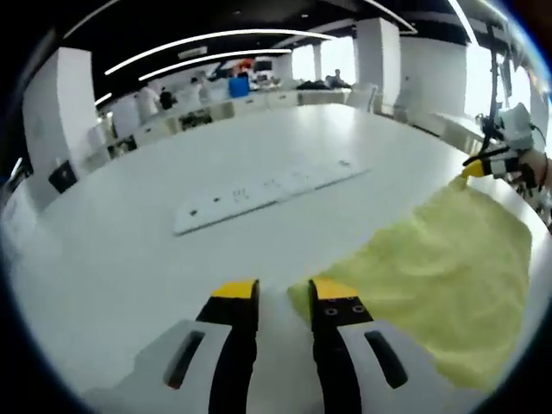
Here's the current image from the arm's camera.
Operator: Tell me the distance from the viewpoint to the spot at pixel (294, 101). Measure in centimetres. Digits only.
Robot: 200.5
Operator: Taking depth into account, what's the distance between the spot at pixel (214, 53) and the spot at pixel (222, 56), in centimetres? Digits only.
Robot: 40.6
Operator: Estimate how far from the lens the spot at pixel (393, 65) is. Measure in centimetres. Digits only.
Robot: 260.1
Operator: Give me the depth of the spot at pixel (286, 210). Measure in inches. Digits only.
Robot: 7.8
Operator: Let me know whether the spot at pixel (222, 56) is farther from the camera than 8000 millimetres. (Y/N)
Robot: N
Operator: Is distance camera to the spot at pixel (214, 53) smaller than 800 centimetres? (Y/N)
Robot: Y
